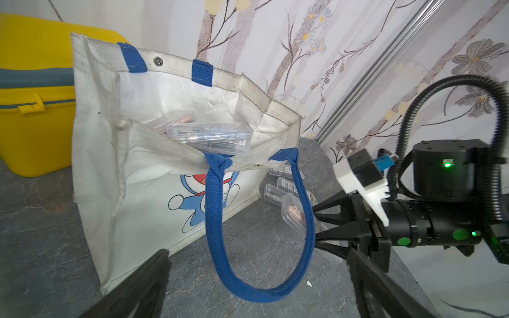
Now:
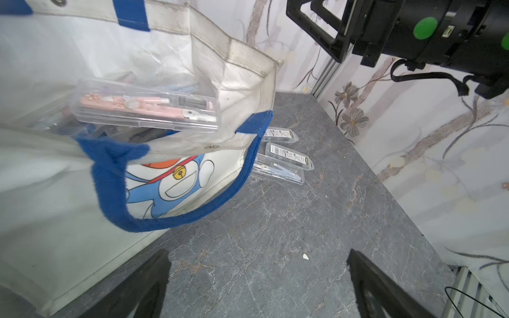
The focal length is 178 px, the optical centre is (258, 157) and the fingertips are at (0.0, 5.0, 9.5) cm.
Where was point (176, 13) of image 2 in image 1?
[234, 78]
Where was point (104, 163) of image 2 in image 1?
[215, 169]
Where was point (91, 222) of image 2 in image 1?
[158, 217]
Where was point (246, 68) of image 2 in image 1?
[277, 119]
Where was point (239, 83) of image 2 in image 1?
[270, 128]
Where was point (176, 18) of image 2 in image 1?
[233, 82]
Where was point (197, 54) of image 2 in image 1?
[241, 105]
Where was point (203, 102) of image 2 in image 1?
[249, 138]
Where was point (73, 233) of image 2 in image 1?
[146, 222]
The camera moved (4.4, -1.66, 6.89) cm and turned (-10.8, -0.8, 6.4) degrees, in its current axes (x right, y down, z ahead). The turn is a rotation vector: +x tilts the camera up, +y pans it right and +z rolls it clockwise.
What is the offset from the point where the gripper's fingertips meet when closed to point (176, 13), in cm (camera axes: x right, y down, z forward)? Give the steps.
Match in image 1: (234, 78)
Lens distortion: small
Corrected for the turn = (234, 78) rotated by (10.8, 0.8, -6.4) degrees = (222, 37)
Disparity in x = 222 - 176 = 46 px
Pixels from centre = 222 - 258 = -36 px
Depth = (focal length * move right - pixels from centre * move ahead) / disparity = (178 * 4.4 - (-36) * 6.89) / 46 = (783.2 - (-248.04)) / 46 = 1031.24 / 46 = 22.4 cm
Right of the camera: about -10.4 cm
Down from the camera: about -17.0 cm
Offset = (right, down, depth) - fingertips = (-10.4, -17.0, 22.4) - (0.0, 5.0, 9.5) = (-10.4, -22.0, 12.9) cm
If I closed now, would that point be between the fingertips? no
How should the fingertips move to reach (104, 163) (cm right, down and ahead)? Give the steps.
Match in image 1: (215, 169)
Lens distortion: small
Corrected for the turn = (215, 169) rotated by (10.8, 0.8, -6.4) degrees = (217, 140)
Disparity in x = 217 - 104 = 113 px
Pixels from centre = 217 - 258 = -41 px
Depth = (focal length * move right - pixels from centre * move ahead) / disparity = (178 * 4.4 - (-41) * 6.89) / 113 = (783.2 - (-282.49)) / 113 = 1065.69 / 113 = 9.4 cm
Right of the camera = (x - centre x) * depth / focal length = (104 - 258) * 9.4 / 178 = -8.1 cm
Down from the camera = (y - centre y) * depth / focal length = (163 - 157) * 9.4 / 178 = 0.3 cm
Offset = (right, down, depth) - fingertips = (-8.1, 0.3, 9.4) - (0.0, 5.0, 9.5) = (-8.1, -4.7, -0.1) cm
If I closed now, would that point be between the fingertips? no
